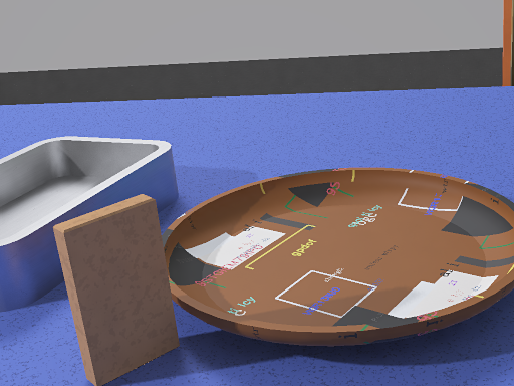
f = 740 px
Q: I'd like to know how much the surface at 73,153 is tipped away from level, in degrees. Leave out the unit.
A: 90
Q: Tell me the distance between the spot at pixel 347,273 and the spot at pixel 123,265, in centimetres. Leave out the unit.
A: 11
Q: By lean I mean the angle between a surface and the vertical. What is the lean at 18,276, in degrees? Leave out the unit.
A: 0
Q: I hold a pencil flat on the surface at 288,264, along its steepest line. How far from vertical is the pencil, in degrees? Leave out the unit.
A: 90
